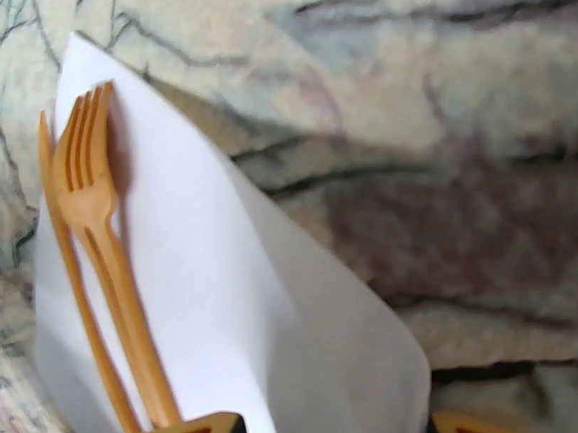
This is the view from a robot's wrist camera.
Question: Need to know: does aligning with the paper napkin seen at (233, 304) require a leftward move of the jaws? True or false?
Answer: true

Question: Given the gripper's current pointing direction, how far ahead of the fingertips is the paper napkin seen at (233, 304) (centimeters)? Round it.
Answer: ~3 cm

